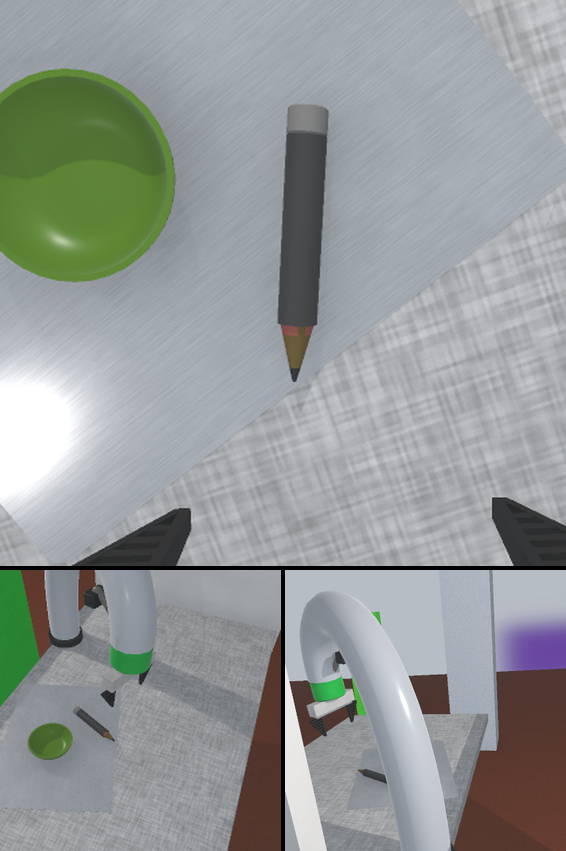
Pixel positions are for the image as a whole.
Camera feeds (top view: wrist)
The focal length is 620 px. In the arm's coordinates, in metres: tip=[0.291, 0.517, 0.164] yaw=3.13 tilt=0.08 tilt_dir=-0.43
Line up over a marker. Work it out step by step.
Marker: at (301, 229)
Spot straight below the gripper: (360, 385)
Offset right in the picture ≈ -0.024 m
Offset up in the picture ≈ 0.075 m
Picture right, in the arm's axes = (cos(yaw), sin(yaw)) = (cos(3.13), sin(3.13)) = (-1.000, 0.012)
Picture up, in the arm's axes = (-sin(yaw), cos(yaw)) = (-0.012, -1.000)
Move = offset right * picture right + offset up * picture up = -0.024 * (-1.000, 0.012) + 0.075 * (-0.012, -1.000) = (0.023, -0.075) m
New position = tip + move = (0.291, 0.517) + (0.023, -0.075) = (0.314, 0.442) m
Distance to move = sqrt(0.023^2 + (-0.075)^2) = 0.078 m
Lined up before moving (within 0.02 m)? 0.078 >= 0.02, so no
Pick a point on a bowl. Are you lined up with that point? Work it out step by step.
Bowl: at (70, 175)
Spot straight below the gripper: (360, 385)
Offset right in the picture ≈ -0.131 m
Offset up in the picture ≈ 0.100 m
Picture right, in the arm's axes = (cos(yaw), sin(yaw)) = (cos(3.13), sin(3.13)) = (-1.000, 0.012)
Picture up, in the arm's axes = (-sin(yaw), cos(yaw)) = (-0.012, -1.000)
Move = offset right * picture right + offset up * picture up = -0.131 * (-1.000, 0.012) + 0.100 * (-0.012, -1.000) = (0.130, -0.102) m
New position = tip + move = (0.291, 0.517) + (0.130, -0.102) = (0.421, 0.415) m
Distance to move = sqrt(0.130^2 + (-0.102)^2) = 0.165 m
Lined up (within 0.02 m)? 0.165 >= 0.02, so no
